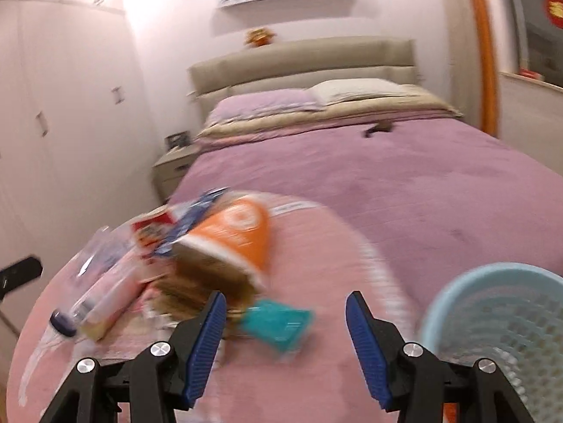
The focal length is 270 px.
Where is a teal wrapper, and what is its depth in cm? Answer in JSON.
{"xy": [278, 324], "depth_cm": 21.1}
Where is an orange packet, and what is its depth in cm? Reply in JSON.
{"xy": [241, 229], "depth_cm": 28.1}
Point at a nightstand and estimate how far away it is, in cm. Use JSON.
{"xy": [172, 169], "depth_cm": 195.9}
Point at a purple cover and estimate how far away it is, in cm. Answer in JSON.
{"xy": [418, 177], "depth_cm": 80.8}
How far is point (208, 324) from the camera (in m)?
0.090
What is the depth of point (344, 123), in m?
1.451
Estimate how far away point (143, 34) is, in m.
1.572
